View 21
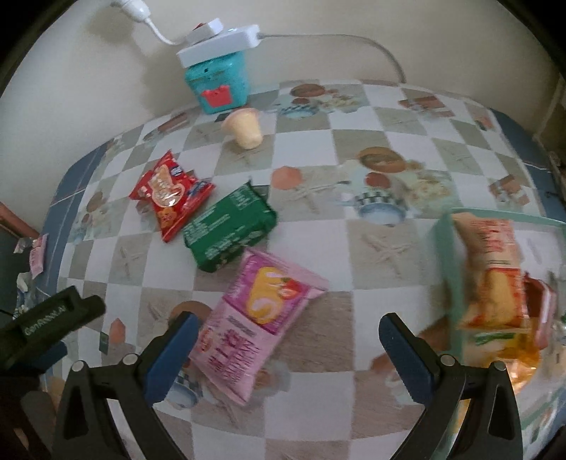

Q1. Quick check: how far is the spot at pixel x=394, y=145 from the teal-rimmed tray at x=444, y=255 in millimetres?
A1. 138mm

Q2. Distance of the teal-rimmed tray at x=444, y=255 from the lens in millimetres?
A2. 146mm

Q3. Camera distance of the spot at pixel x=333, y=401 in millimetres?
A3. 129mm

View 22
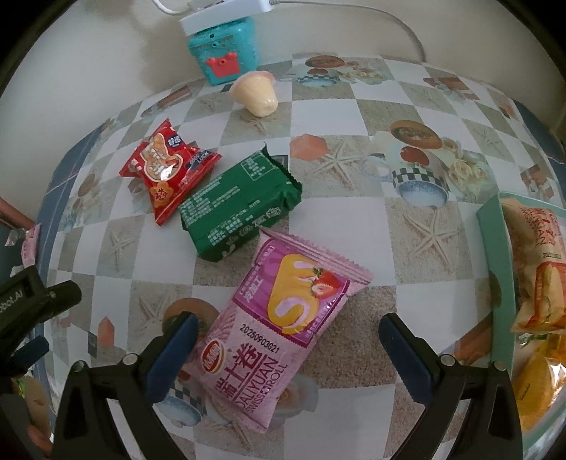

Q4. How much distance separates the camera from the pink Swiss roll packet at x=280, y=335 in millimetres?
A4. 89mm

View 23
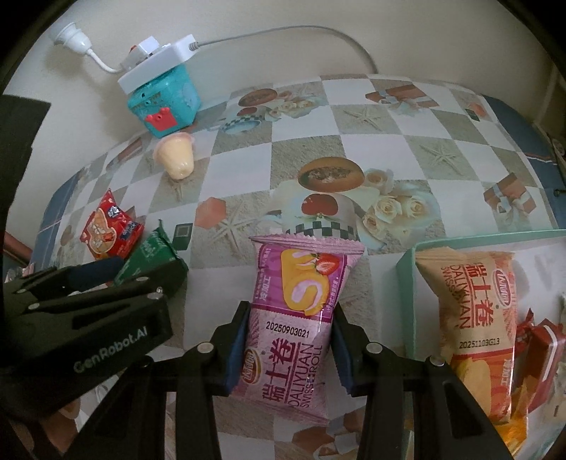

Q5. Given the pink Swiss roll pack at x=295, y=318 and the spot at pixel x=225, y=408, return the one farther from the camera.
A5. the spot at pixel x=225, y=408

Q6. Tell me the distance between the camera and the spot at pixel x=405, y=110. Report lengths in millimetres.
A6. 188mm

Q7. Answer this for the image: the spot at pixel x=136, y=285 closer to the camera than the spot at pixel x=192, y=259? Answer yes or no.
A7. yes

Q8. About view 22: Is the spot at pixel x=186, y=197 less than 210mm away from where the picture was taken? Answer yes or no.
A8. yes

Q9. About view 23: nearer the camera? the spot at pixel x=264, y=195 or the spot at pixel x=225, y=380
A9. the spot at pixel x=225, y=380

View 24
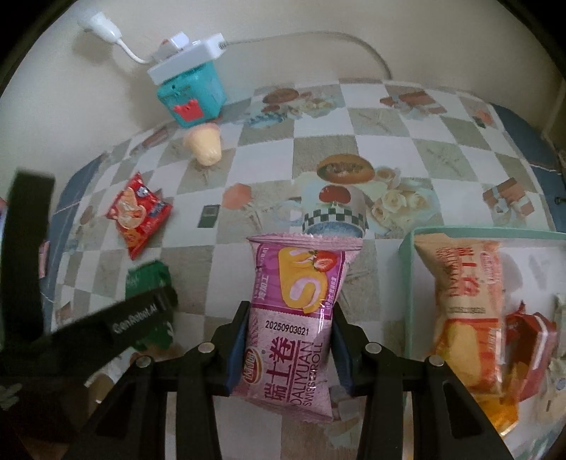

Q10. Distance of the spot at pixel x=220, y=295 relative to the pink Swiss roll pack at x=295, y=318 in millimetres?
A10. 92mm

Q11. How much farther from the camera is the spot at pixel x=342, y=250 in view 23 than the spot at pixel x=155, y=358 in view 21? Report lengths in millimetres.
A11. 41mm

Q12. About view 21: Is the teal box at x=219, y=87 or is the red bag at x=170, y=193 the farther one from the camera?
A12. the teal box

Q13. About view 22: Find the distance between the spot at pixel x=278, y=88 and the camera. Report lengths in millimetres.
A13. 200mm

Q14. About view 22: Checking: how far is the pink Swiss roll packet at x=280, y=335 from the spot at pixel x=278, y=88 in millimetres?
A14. 248mm

